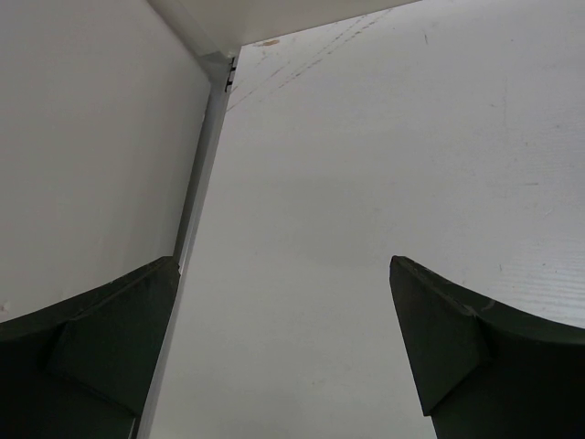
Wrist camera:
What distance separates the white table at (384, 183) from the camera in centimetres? 40.3 cm
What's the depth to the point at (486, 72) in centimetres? 39.6 cm
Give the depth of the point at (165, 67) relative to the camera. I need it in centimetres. 57.0 cm
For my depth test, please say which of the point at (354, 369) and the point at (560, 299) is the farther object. the point at (354, 369)
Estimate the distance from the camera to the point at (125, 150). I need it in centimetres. 49.6 cm
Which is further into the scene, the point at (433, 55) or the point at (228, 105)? the point at (228, 105)
